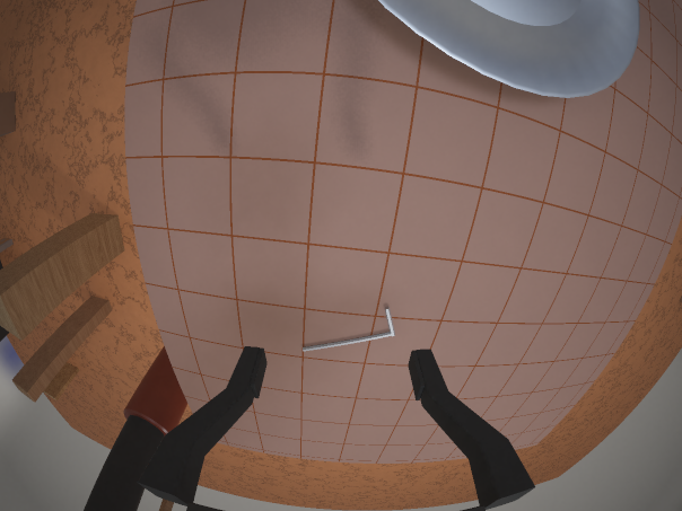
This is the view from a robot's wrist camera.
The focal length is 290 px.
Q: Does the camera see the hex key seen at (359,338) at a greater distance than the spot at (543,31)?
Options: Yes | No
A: Yes
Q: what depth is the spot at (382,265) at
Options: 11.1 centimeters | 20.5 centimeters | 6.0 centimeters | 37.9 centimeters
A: 20.5 centimeters
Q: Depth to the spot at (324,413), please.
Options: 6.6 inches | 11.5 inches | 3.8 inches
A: 11.5 inches
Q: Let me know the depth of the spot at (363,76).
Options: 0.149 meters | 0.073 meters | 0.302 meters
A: 0.149 meters
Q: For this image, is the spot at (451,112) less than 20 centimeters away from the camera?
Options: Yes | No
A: Yes
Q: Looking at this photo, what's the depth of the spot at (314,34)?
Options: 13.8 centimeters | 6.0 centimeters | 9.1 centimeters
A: 13.8 centimeters
